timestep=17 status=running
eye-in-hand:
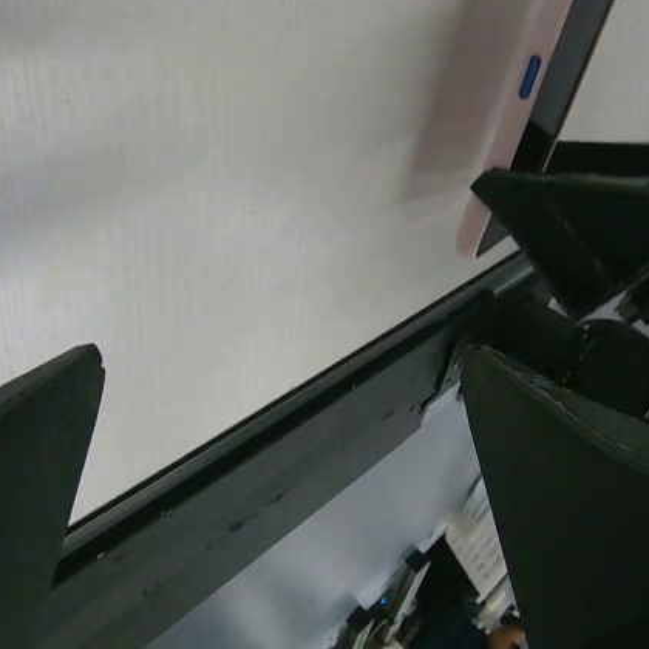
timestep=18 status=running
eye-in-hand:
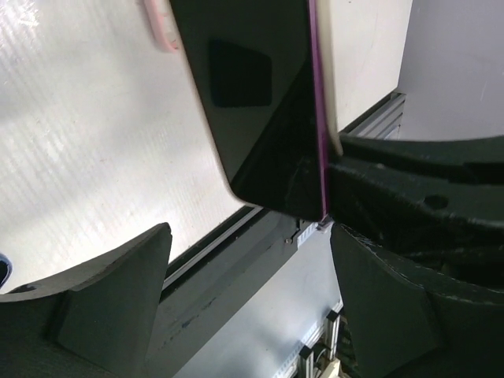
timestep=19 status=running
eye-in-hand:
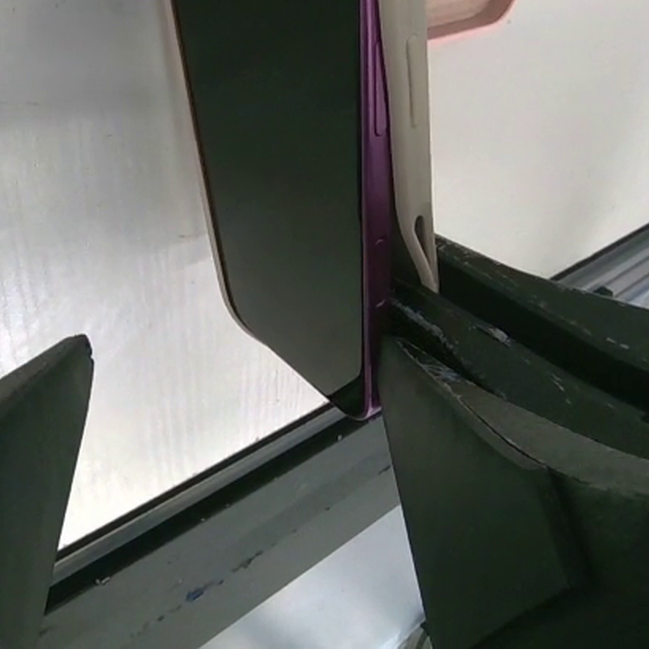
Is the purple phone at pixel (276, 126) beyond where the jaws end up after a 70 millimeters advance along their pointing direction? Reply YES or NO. NO.
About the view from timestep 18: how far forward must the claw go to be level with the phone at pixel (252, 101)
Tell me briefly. Around 44 millimeters to go.
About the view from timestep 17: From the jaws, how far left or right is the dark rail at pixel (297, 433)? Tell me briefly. 8 millimeters to the right, more or less.
